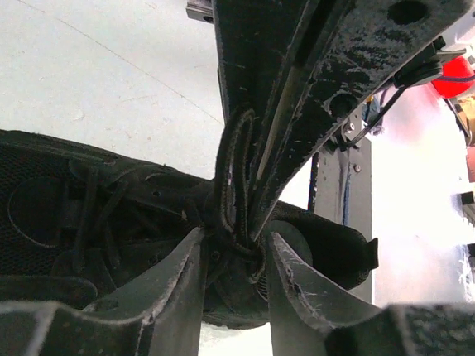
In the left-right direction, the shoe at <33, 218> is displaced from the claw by 8.1 centimeters to the left.
